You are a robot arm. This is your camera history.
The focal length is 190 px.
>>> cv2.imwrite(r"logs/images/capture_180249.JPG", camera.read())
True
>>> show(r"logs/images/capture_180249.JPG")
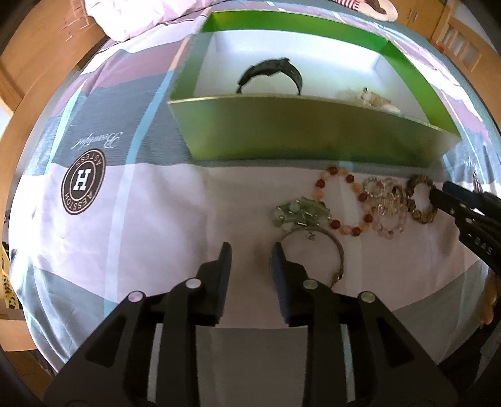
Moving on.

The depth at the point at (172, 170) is 16.4cm.
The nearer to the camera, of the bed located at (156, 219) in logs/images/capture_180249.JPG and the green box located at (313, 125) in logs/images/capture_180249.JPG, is the green box.
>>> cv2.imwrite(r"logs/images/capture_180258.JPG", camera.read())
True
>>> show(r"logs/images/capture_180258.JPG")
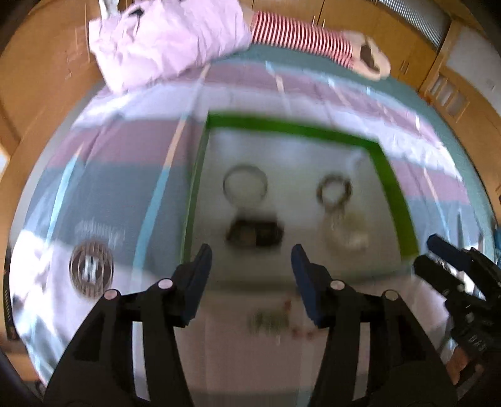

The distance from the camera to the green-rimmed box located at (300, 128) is 26.2cm.
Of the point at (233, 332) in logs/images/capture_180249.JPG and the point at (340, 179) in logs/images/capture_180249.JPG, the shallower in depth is the point at (233, 332) in logs/images/capture_180249.JPG.
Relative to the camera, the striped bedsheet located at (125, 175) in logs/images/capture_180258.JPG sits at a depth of 25.6cm.
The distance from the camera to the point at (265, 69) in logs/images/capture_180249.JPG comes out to 12.4cm.
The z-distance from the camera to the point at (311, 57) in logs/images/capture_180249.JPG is 22.8cm.
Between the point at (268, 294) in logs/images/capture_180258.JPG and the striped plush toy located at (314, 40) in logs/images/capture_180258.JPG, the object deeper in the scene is the striped plush toy located at (314, 40) in logs/images/capture_180258.JPG.
